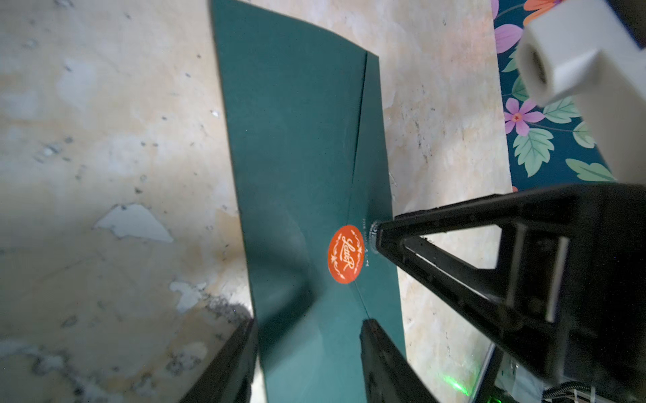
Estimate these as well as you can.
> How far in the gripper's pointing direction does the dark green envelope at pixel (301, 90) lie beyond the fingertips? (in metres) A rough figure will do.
0.06
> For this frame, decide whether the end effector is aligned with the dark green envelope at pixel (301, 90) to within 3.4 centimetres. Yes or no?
no
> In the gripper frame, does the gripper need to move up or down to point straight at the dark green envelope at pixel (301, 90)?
up
